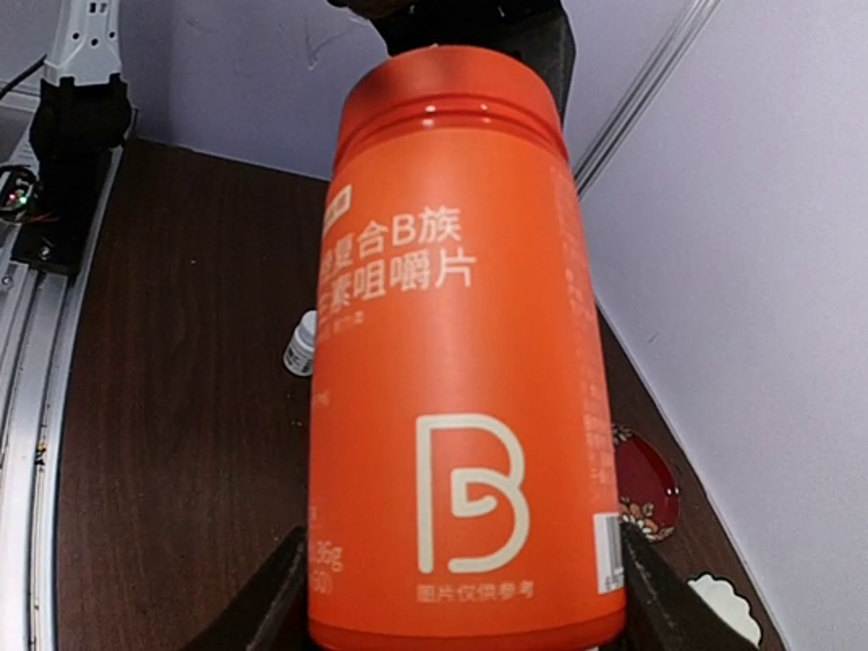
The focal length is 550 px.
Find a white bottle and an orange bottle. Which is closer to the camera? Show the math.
White bottle: at (295, 352), depth: about 46.5 cm
Orange bottle: at (465, 497), depth: about 6.4 cm
Comparison: 6.4 < 46.5
Closer to the camera: orange bottle
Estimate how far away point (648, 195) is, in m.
0.845
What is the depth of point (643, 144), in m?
0.867
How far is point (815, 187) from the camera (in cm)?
60.5
